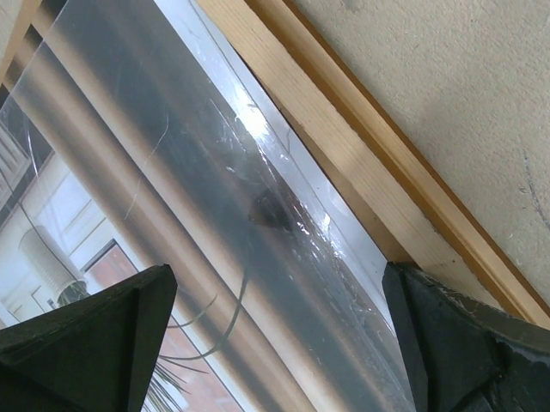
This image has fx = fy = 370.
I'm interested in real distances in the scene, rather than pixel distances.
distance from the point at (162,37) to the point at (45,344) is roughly 0.132 m
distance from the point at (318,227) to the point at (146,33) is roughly 0.113 m
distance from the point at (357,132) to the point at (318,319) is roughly 0.091 m
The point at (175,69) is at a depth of 0.164 m.
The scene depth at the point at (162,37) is 0.162 m.
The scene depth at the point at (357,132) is 0.131 m.
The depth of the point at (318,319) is 0.173 m.
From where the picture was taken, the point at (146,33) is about 0.166 m away.
